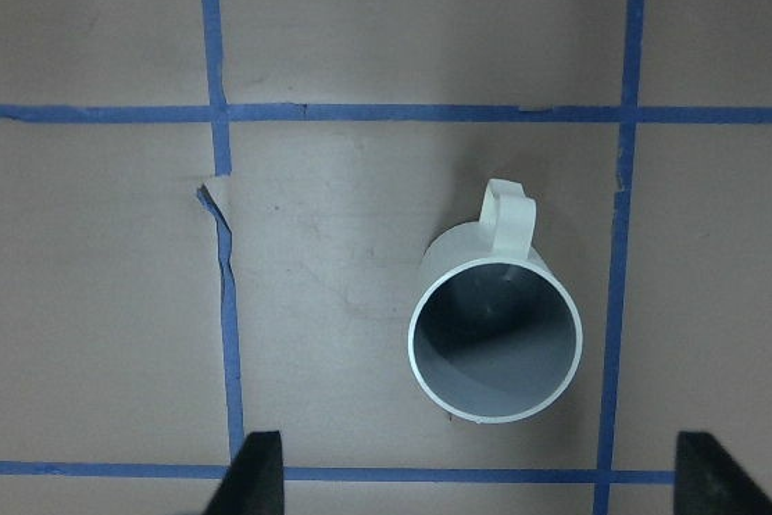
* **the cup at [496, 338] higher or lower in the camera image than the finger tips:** higher
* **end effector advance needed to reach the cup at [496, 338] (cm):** 22.7
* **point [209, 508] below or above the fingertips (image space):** below
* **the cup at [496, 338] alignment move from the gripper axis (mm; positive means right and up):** [+29, -42]
